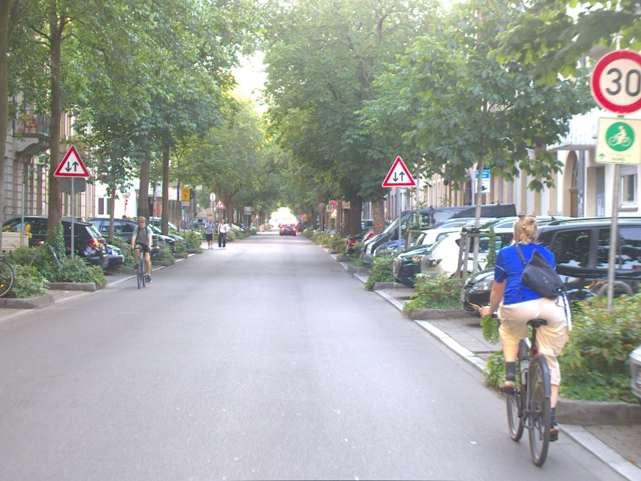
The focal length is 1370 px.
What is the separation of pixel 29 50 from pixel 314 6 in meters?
15.4

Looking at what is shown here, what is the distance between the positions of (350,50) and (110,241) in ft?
39.3

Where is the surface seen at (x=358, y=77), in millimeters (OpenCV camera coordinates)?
(1213, -5202, 44000)

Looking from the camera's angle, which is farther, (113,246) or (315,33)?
(315,33)

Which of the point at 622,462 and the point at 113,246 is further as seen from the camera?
the point at 113,246

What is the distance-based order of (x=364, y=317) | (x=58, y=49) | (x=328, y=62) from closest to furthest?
(x=364, y=317) → (x=58, y=49) → (x=328, y=62)

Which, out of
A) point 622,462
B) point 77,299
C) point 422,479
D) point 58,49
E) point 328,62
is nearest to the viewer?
point 422,479

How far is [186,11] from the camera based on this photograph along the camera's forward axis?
25781mm

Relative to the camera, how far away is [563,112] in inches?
932

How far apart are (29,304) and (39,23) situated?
8290 mm

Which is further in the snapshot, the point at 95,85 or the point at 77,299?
the point at 95,85

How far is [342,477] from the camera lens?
867cm

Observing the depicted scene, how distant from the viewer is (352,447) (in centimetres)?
985

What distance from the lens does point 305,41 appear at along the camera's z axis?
147 feet

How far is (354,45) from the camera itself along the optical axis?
143ft

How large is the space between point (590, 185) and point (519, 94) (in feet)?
68.4

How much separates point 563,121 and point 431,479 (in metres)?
15.6

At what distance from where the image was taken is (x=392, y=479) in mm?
8596

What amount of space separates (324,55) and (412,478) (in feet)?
119

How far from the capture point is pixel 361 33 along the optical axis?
153 feet

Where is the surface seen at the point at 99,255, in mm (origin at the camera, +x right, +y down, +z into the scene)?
(-5672, 376, 35337)

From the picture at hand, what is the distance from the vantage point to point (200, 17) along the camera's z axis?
24.9 meters

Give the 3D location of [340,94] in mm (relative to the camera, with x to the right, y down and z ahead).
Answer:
(697, -5035, 47717)
